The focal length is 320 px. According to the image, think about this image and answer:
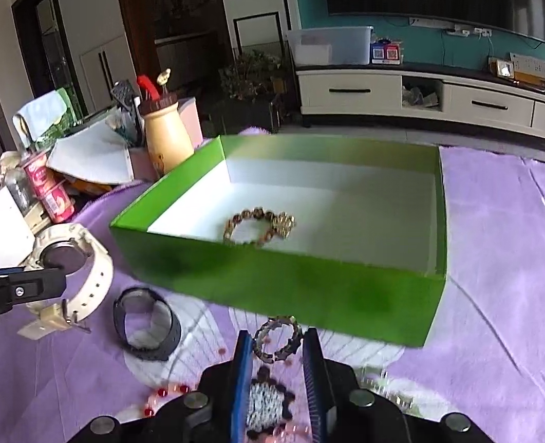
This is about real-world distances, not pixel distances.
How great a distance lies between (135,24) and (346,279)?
112.57 inches

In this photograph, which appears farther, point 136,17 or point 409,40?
point 136,17

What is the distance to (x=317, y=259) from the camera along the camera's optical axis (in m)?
0.182

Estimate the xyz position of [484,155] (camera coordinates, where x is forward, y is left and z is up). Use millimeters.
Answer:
(433, -349, 120)

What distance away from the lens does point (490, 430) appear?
0.428 feet

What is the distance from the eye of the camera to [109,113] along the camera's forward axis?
55.6cm

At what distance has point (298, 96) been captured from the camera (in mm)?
1834

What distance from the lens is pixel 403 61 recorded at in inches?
67.15

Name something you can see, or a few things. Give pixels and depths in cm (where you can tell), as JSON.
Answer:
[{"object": "small dark beaded bracelet", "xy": [279, 338]}, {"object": "green box", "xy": [284, 279], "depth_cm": 20.5}, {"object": "gold-brown bracelet", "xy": [258, 228]}]

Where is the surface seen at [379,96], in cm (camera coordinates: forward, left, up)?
(163.7, -60.1, 72.8)

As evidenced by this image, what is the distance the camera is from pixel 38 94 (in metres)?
2.751

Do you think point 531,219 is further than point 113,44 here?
No

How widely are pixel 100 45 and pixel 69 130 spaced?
2.412 meters

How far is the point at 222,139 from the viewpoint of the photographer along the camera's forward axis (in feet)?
1.333

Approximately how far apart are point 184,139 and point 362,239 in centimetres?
31.4

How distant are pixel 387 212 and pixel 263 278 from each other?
18.5cm

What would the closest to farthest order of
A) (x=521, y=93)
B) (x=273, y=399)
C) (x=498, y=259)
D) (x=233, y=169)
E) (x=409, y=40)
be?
1. (x=273, y=399)
2. (x=498, y=259)
3. (x=233, y=169)
4. (x=521, y=93)
5. (x=409, y=40)

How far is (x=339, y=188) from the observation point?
0.379 meters
